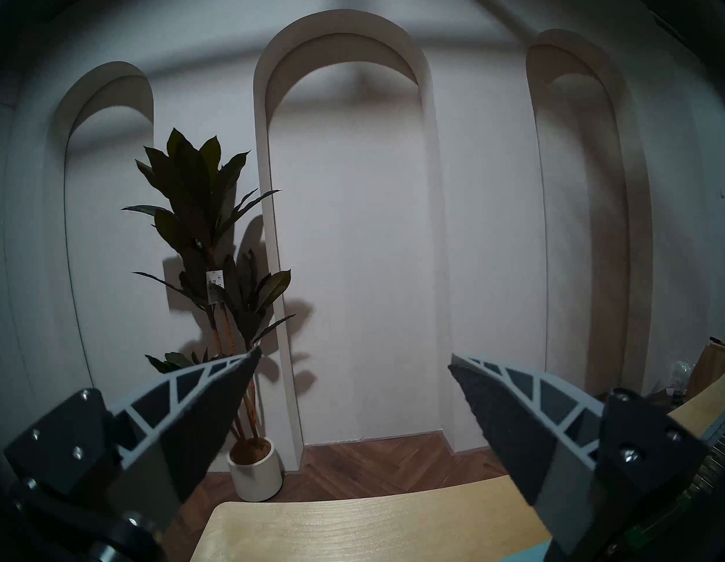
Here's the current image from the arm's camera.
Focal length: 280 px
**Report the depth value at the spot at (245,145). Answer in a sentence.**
Looking through the camera, the spot at (245,145) is about 1.160 m away.

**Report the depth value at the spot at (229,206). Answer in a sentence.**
Looking through the camera, the spot at (229,206) is about 1.164 m away.

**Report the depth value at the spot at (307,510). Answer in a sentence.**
Looking through the camera, the spot at (307,510) is about 0.330 m away.

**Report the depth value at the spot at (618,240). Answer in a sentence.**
Looking through the camera, the spot at (618,240) is about 1.500 m away.

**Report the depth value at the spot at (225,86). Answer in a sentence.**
Looking through the camera, the spot at (225,86) is about 1.121 m away.

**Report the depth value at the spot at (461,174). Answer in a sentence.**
Looking through the camera, the spot at (461,174) is about 1.232 m away.

